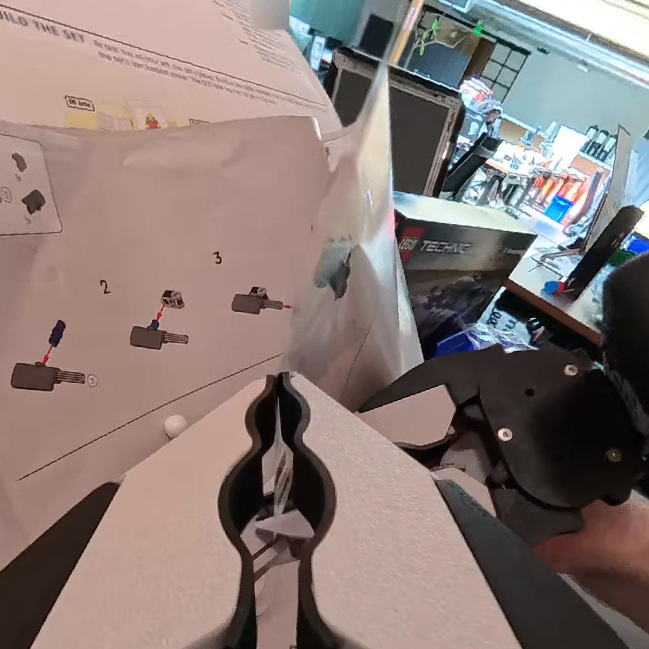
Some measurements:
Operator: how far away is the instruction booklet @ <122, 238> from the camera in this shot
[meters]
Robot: Roughly 0.221 meters
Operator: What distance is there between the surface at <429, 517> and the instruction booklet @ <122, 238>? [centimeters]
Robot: Roughly 18.0 centimeters
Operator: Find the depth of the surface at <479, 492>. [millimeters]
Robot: Roughly 218 millimeters
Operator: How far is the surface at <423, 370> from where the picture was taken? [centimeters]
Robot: Roughly 25.1 centimeters
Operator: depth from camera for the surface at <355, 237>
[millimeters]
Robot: Roughly 196 millimeters
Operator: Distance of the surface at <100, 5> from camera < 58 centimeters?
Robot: Yes
